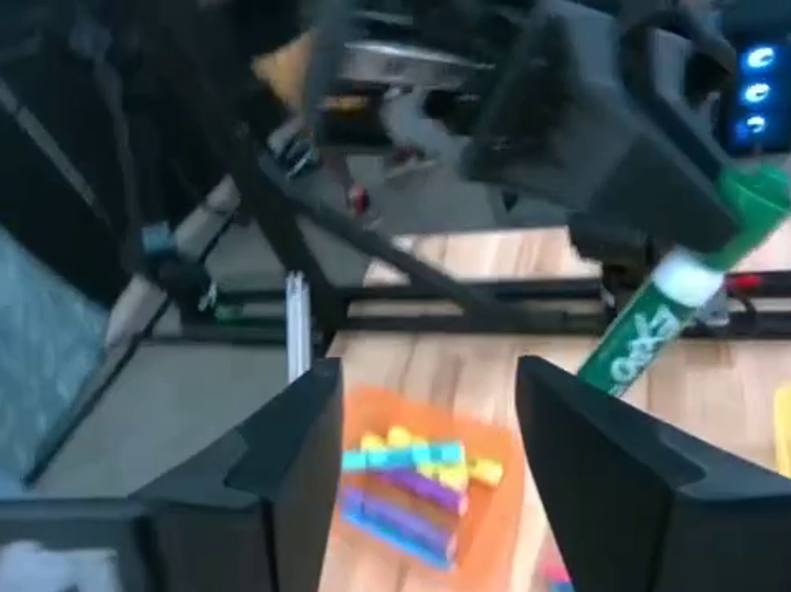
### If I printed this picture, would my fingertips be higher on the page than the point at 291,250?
no

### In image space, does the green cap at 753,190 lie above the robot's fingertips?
yes

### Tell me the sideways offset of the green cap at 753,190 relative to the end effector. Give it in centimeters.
8.7 centimeters right

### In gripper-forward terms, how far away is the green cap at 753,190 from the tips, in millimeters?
47 millimeters

